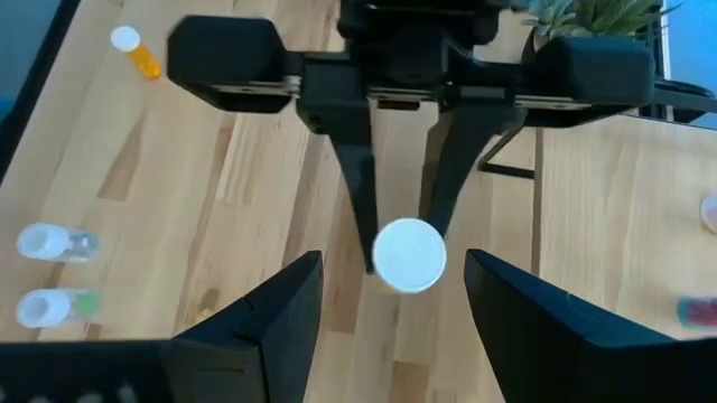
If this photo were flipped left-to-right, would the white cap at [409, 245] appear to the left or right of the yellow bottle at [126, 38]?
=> left
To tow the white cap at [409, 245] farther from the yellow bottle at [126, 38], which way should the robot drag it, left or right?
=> right
